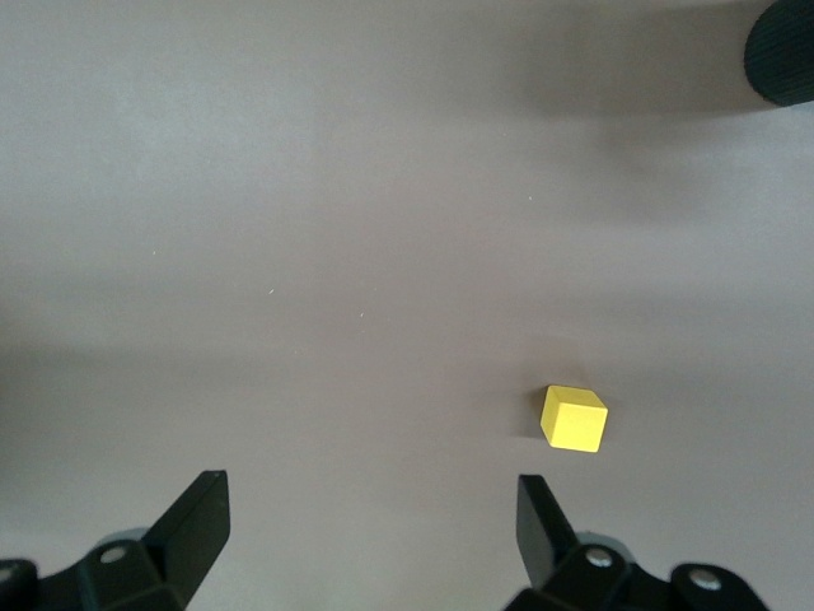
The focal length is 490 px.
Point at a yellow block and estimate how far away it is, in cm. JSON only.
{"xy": [575, 414], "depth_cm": 49.1}
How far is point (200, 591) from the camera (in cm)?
62.0
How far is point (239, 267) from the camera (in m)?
0.519
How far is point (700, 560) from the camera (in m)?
0.576
